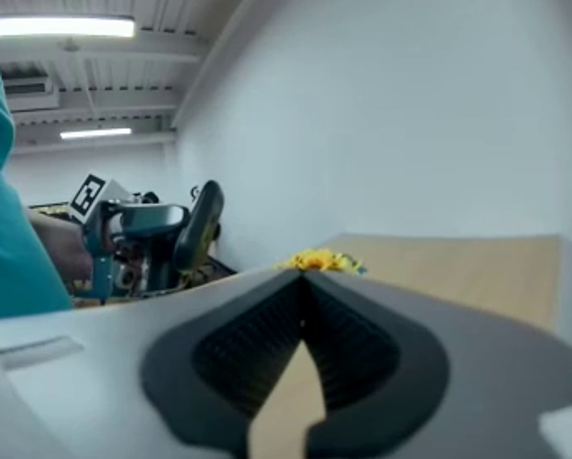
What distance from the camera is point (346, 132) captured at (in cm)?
119.9

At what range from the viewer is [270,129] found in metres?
1.77

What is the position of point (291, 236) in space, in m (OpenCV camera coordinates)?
(0.037, 0.051, 1.930)

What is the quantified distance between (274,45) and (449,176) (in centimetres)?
146.2

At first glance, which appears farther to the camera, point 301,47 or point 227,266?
point 227,266

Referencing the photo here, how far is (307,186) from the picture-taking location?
1.60 metres

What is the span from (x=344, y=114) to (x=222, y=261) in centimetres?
298.4

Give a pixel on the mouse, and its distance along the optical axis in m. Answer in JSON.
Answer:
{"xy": [205, 217], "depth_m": 0.253}

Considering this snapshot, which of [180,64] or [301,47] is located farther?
[180,64]

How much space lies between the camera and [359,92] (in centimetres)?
105.1

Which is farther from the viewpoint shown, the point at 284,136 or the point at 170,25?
the point at 170,25

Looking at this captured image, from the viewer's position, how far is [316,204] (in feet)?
5.17

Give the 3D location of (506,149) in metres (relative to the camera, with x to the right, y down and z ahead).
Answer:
(0.733, -0.218, 0.638)

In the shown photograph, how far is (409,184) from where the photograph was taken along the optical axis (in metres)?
1.00

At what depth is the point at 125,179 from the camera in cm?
470.9

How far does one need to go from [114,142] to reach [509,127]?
566.9 cm

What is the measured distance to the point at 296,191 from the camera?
1718 mm

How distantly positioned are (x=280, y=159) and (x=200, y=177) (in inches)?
89.04
